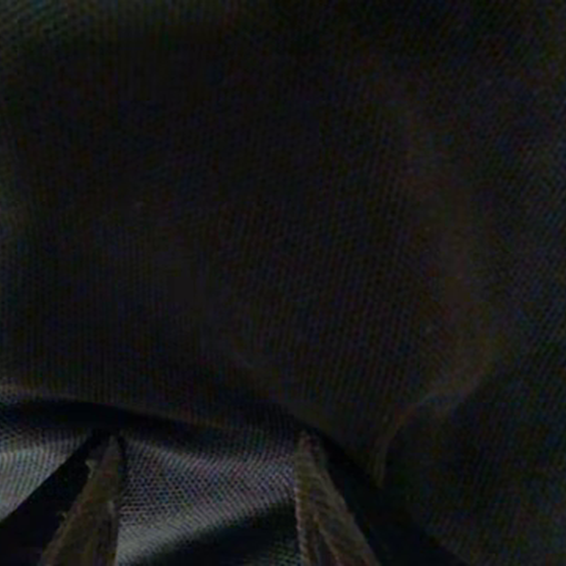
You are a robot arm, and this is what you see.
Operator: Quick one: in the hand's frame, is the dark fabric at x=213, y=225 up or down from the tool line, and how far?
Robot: up 4.2 centimetres
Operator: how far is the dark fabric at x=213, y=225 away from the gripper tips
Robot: around 4.5 centimetres
